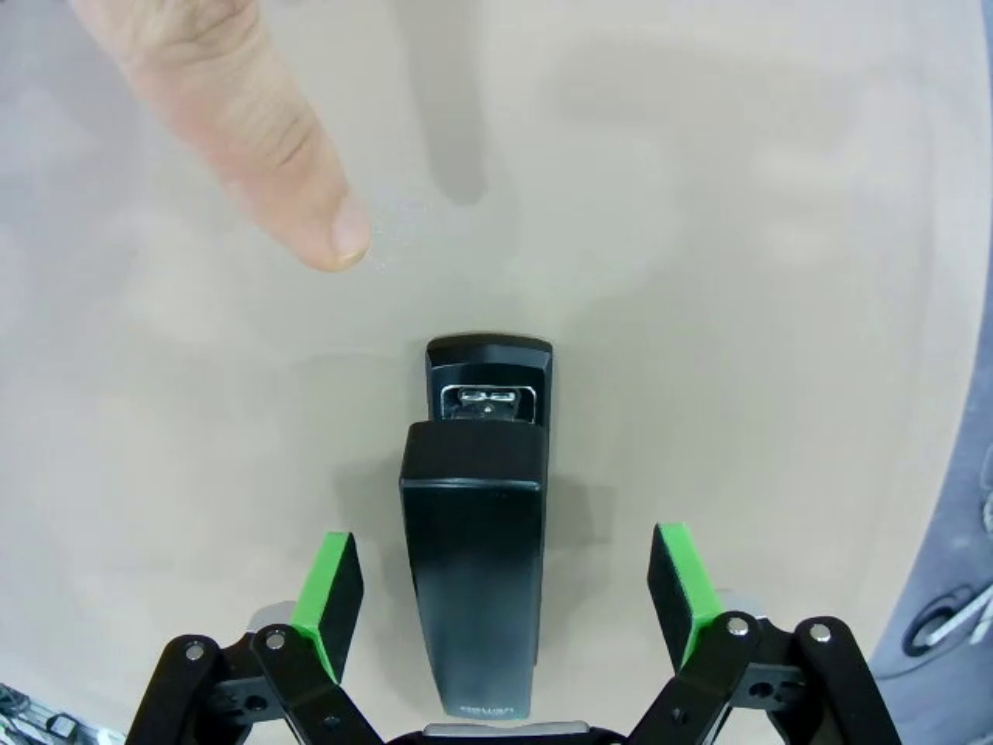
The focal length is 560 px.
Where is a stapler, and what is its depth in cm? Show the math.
Pixel: (478, 530)
Edge pixels: (403, 522), (546, 529)
Size in pixels = √((546 − 403)² + (529 − 522)²) = 143 px
Real size ≈ 2.8 cm
Depth = focal length × real size ÷ size in pixels = 560 × 2.8 ÷ 143 = 11.0 cm
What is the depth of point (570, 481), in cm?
16.3
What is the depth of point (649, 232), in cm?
13.5
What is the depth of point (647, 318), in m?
0.14
